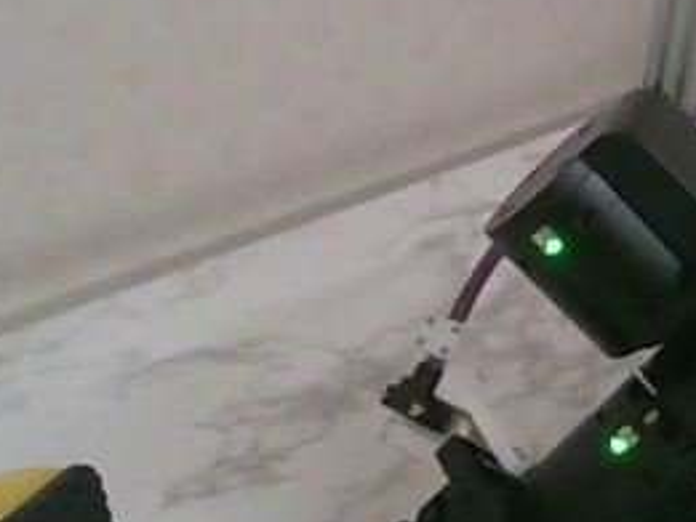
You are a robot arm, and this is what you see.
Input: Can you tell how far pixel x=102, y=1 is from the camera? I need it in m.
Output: about 0.600m
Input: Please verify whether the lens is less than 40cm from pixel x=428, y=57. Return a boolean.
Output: false
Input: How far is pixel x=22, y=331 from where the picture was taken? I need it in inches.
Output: about 24.9in
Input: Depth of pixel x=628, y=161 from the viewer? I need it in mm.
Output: about 293mm
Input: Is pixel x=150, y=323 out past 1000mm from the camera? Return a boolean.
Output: false
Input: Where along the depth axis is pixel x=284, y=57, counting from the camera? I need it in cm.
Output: about 69.8cm
